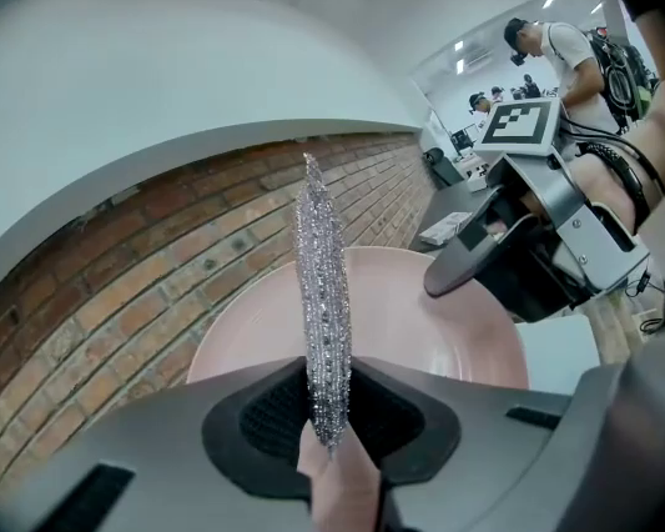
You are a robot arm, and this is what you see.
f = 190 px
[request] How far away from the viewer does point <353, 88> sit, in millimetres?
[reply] 736 millimetres.
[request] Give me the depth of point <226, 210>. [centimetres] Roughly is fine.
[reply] 42 centimetres.
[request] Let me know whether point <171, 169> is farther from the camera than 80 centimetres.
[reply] No.
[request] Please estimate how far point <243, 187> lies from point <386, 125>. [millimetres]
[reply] 1064 millimetres.
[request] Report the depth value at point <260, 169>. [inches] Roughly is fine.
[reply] 20 inches.
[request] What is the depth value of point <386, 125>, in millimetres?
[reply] 1021 millimetres.
